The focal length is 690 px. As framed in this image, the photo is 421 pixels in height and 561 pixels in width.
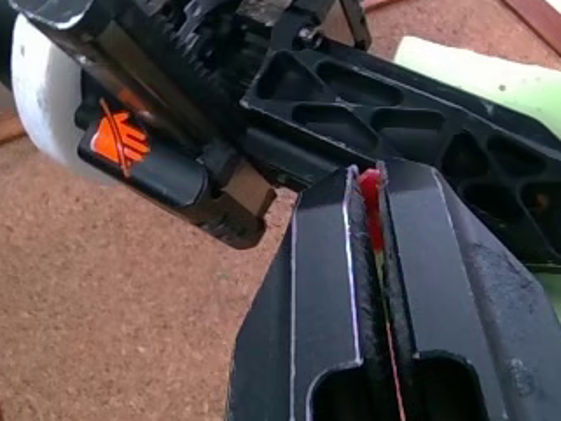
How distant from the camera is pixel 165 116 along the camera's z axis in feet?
0.368

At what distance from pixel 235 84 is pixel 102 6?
0.117ft

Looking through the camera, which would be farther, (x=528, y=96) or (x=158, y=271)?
(x=158, y=271)

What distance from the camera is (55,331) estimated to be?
0.241m

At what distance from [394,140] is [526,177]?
0.077ft

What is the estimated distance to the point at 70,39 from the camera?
9.6 cm

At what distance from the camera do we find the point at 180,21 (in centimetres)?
12.6

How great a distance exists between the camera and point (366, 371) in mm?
65

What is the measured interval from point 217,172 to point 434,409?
0.214ft

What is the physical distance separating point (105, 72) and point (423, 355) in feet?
0.215

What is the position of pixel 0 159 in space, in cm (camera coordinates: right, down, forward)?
(-11.3, -2.1, 28.4)

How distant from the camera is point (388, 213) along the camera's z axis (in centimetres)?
8.4

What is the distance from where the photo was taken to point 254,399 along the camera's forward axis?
0.217 ft

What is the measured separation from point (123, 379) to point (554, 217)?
160 millimetres

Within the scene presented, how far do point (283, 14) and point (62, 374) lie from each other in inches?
6.17

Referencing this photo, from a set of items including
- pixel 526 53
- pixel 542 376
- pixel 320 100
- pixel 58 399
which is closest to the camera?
pixel 542 376

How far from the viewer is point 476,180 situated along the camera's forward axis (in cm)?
11.7

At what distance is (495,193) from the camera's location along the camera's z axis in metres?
0.116

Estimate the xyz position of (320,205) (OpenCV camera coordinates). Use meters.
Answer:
(0.006, -0.001, 0.094)

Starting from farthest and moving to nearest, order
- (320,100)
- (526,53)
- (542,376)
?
(526,53) > (320,100) > (542,376)

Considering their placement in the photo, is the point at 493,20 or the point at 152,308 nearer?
the point at 152,308

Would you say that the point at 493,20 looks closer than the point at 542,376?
No

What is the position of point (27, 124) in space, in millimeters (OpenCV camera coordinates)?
(-47, -16, 129)
